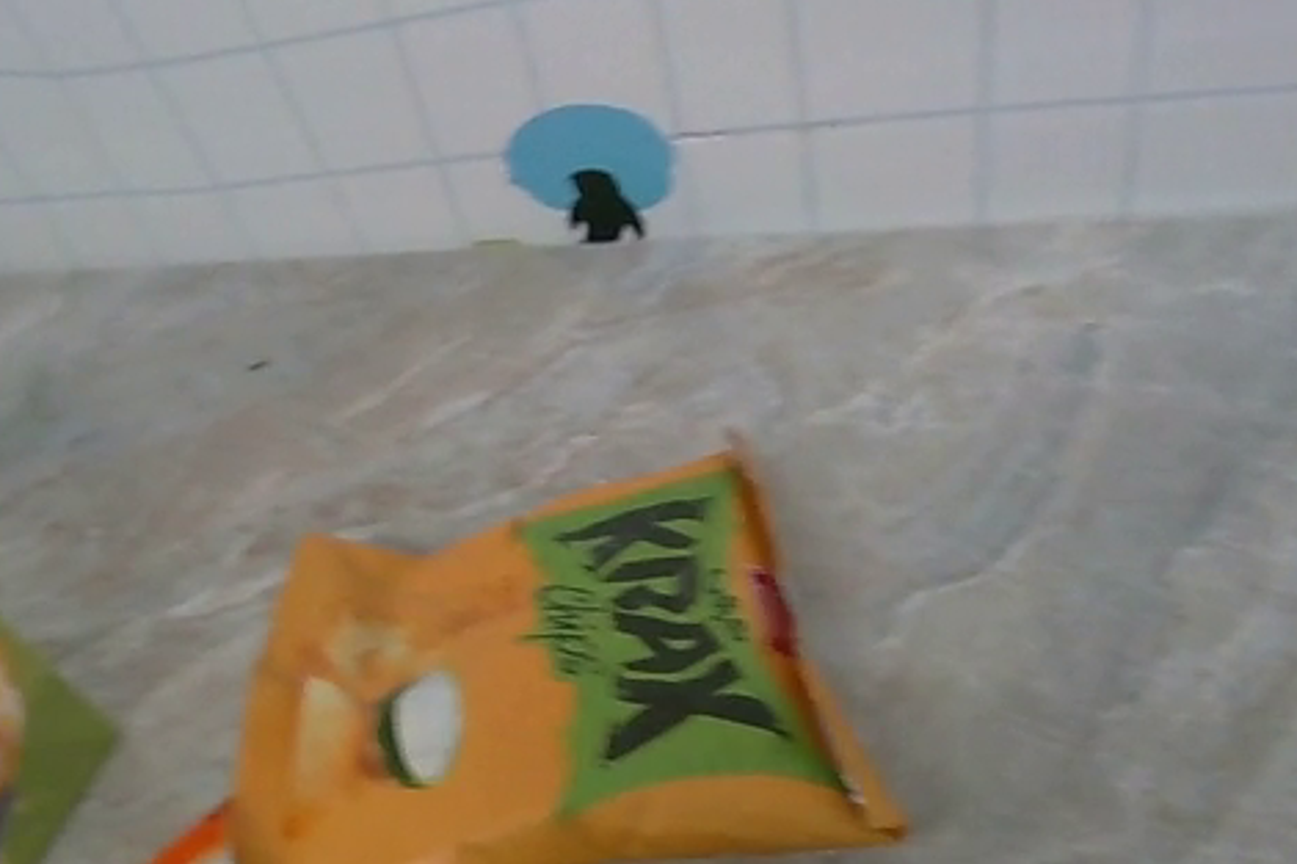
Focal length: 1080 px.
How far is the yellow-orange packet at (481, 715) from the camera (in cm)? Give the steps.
Physical size ≈ 16.2 cm
Edges: (238, 771), (795, 645)
Size in pixels = √((795 - 238)² + (771 - 645)²) = 571 px
Distance from the camera = focal length · physical size / size in pixels = 1080 · 16.2 / 571 = 30.6 cm
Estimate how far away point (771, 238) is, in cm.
49.7
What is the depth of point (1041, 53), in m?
0.430
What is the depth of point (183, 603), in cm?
43.1
